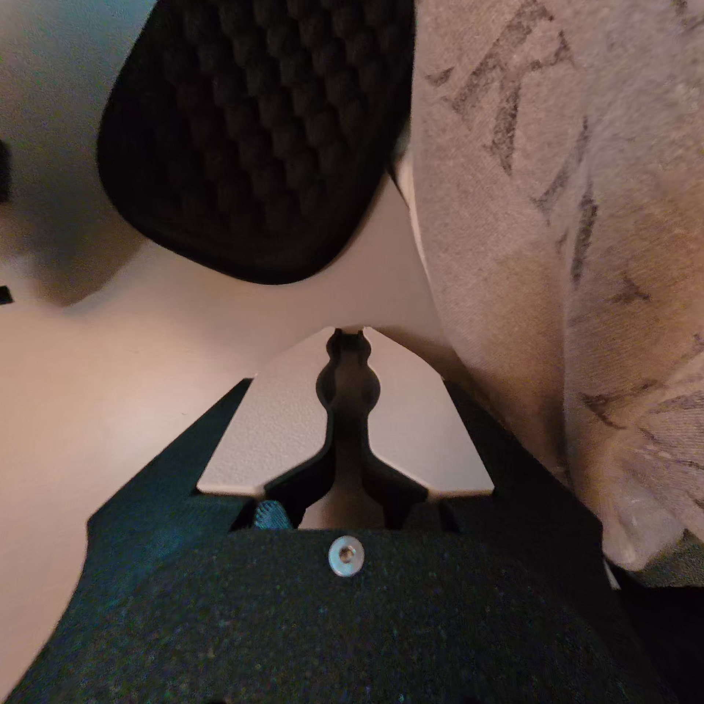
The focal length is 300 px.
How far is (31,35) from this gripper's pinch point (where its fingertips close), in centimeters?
22.7

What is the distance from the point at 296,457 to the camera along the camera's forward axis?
0.228 ft

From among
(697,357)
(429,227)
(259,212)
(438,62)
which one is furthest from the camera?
(259,212)

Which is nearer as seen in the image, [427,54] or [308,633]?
[308,633]

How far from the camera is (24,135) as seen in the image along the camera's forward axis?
150 millimetres

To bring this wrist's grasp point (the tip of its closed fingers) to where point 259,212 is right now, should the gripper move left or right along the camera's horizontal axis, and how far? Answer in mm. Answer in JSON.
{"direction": "left", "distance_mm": 40}

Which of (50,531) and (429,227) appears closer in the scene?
(429,227)

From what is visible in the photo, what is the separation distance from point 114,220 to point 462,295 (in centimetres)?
17.1

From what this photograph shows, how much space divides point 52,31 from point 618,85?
0.256m

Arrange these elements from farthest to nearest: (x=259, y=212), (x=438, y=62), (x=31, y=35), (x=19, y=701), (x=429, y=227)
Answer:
(x=31, y=35) → (x=259, y=212) → (x=429, y=227) → (x=438, y=62) → (x=19, y=701)

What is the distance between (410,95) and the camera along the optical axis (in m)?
0.144

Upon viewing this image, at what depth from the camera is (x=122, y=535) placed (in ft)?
0.179

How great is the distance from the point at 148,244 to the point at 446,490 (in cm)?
17.0

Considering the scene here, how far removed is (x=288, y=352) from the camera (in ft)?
0.349

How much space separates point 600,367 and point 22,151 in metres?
0.263

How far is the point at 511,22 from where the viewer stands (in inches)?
2.59

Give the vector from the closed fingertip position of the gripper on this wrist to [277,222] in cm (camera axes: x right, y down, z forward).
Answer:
(-3.2, -4.9, -1.2)

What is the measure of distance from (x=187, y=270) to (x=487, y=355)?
0.146 metres

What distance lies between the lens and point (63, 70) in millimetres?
152

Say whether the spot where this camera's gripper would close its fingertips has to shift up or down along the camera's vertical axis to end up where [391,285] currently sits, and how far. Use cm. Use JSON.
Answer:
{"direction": "up", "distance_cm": 2.4}

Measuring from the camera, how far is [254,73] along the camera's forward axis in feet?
0.443

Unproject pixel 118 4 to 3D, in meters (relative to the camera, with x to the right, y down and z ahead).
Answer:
(-0.123, -0.183, 0.155)

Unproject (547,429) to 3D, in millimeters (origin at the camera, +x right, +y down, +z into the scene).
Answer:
(77, 31, 117)

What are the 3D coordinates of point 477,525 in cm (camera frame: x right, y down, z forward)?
(2.4, 3.4, 5.8)

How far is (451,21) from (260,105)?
0.095 metres

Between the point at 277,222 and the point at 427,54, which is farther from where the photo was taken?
the point at 277,222

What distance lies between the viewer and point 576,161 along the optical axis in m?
0.065
